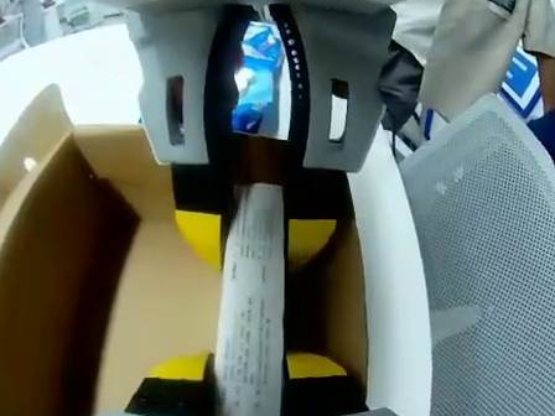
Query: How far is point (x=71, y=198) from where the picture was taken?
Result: 11.5 centimeters
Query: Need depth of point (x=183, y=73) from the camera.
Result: 7.6 centimeters
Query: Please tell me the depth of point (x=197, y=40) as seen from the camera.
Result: 6.8 centimeters
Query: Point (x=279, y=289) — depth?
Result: 11.4 centimeters
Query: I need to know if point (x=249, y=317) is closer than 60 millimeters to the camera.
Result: no
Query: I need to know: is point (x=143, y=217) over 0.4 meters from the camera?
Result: no
